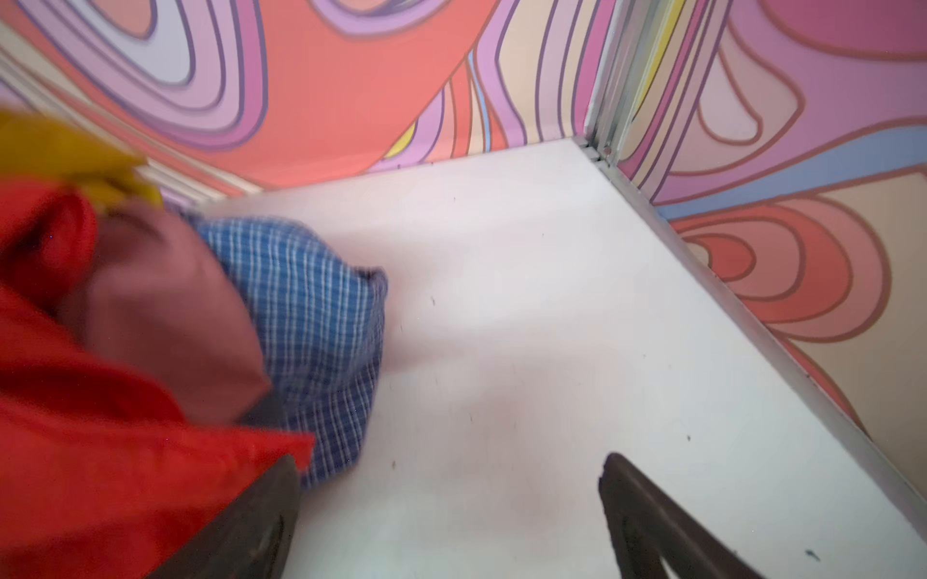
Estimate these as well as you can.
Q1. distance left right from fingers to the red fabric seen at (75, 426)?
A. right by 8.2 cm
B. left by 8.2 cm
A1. B.

